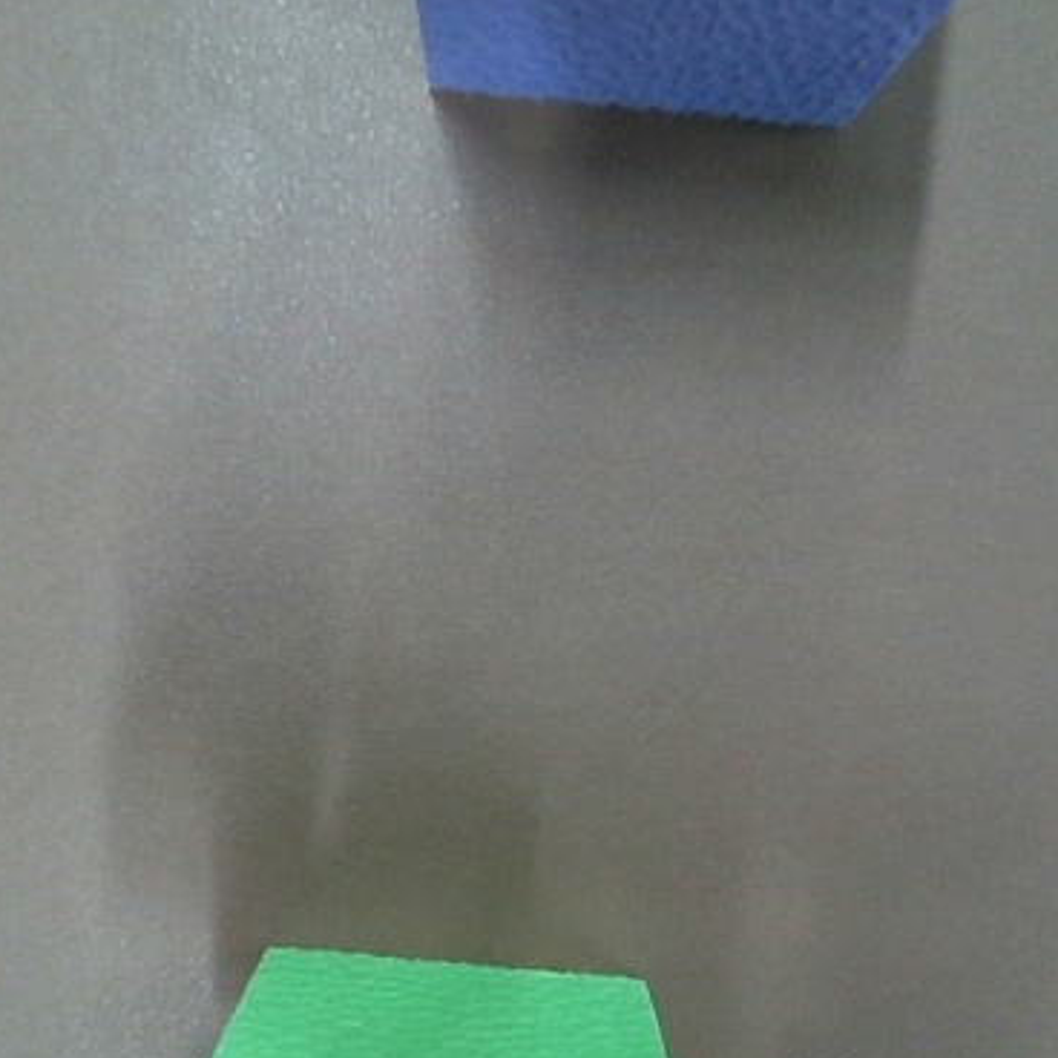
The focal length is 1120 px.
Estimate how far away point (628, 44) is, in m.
0.14
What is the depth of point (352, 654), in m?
0.17
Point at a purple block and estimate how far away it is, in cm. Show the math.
Pixel: (760, 56)
Endpoints: (426, 58), (901, 58)
Span in pixels = 901 - 426 = 475 px
Physical span ≈ 6.0 cm
Depth = focal length × physical span / span in pixels = 1120 × 6.0 / 475 = 14.1 cm
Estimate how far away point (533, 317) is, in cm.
16.0
